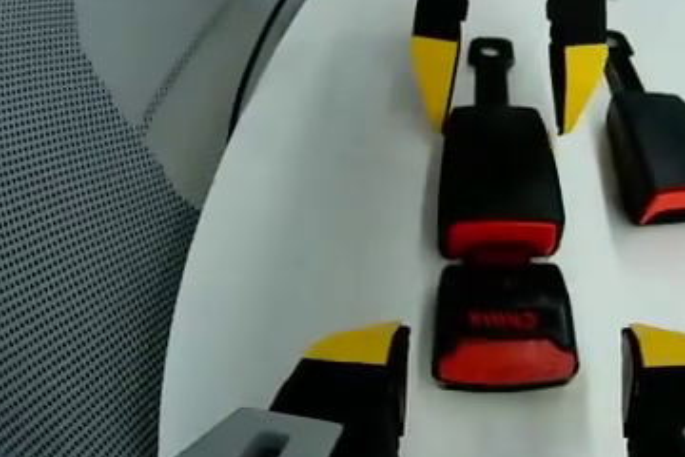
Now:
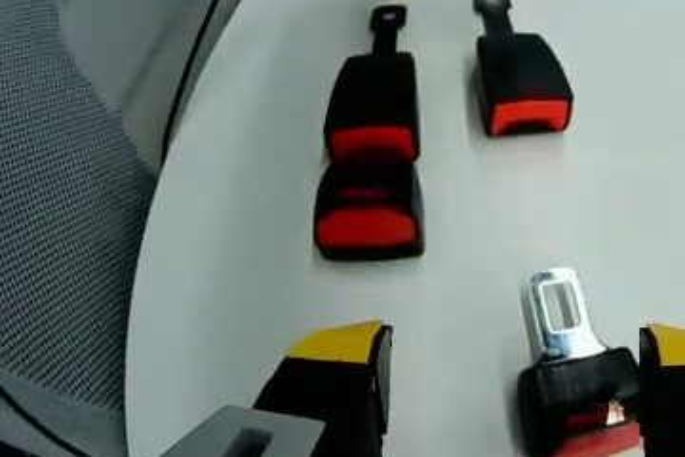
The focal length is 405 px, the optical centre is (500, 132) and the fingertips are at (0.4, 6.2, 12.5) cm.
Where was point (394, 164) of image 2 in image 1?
[529, 264]
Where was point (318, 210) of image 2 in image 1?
[440, 337]
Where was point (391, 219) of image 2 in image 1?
[542, 355]
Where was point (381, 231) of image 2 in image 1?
[529, 368]
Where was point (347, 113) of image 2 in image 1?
[463, 190]
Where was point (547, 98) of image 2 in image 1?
out of view
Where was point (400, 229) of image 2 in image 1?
[554, 366]
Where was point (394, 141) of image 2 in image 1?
[534, 239]
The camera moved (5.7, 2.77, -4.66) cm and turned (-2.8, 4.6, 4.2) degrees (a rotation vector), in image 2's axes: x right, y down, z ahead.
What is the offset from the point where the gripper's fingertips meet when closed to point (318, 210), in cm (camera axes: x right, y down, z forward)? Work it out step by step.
In image 1: (440, 337)
Lens distortion: too large to triangulate
Estimated depth ≈ 16.4 cm
Right of the camera ≈ -8.1 cm
Down from the camera ≈ 3.4 cm
Offset = (right, down, depth) - fingertips = (-8.1, 3.4, 16.4) - (0.4, 6.2, 12.5) = (-8.5, -2.8, 3.9) cm
Between the fingers? no
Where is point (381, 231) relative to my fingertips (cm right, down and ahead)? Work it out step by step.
In image 1: (529, 368)
Lens distortion: too large to triangulate
Estimated depth ≈ 16.7 cm
Right of the camera ≈ -5.2 cm
Down from the camera ≈ 4.3 cm
Offset = (right, down, depth) - fingertips = (-5.2, 4.3, 16.7) - (0.4, 6.2, 12.5) = (-5.6, -1.9, 4.2) cm
Between the fingers? no
